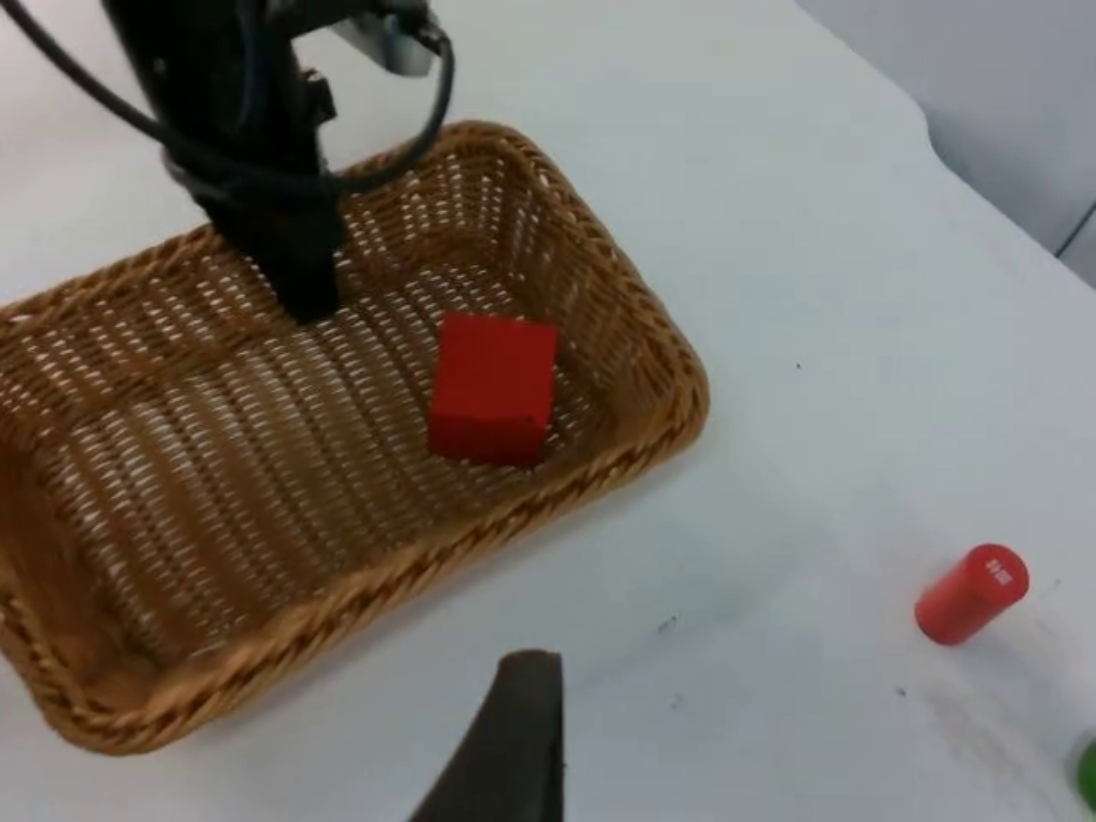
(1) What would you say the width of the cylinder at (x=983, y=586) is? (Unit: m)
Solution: ~0.027 metres.
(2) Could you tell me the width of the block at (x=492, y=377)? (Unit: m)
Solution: ~0.055 metres.
